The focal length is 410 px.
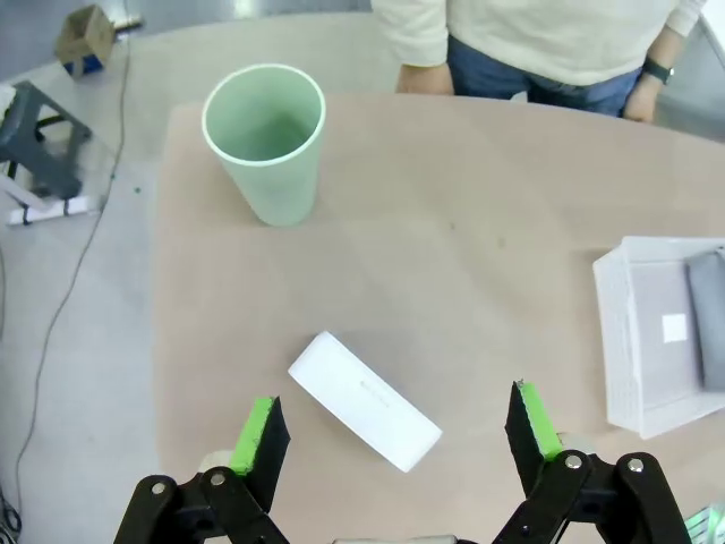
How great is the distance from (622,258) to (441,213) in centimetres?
20.4

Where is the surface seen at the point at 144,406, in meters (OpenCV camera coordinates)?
(-0.697, 0.408, 1.142)

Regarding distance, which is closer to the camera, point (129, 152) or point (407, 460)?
point (407, 460)

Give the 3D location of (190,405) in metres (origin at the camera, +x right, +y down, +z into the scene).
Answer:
(-0.174, 0.128, 0.378)

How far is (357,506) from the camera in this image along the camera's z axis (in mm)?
370

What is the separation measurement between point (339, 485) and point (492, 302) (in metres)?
0.248

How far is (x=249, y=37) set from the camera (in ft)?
4.861

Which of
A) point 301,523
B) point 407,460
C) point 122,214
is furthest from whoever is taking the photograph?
point 122,214

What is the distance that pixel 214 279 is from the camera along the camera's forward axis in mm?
406

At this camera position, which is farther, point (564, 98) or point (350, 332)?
point (564, 98)

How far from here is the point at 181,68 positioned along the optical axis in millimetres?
1435

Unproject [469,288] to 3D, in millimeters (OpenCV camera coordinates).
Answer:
(113, 11, 425)

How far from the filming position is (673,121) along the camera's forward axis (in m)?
1.430

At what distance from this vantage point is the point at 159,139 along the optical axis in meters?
1.358

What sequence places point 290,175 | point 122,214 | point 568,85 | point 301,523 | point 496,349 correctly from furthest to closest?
point 122,214 → point 568,85 → point 496,349 → point 301,523 → point 290,175

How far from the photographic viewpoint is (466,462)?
1.271 ft

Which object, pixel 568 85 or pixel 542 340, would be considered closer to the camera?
pixel 542 340

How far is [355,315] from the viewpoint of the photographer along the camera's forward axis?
41.0 cm

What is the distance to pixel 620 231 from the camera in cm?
45.7

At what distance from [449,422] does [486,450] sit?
0.054m

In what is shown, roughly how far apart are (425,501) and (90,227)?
1.431 metres

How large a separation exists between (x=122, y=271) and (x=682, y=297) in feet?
4.859

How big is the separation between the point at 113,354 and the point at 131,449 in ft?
1.046
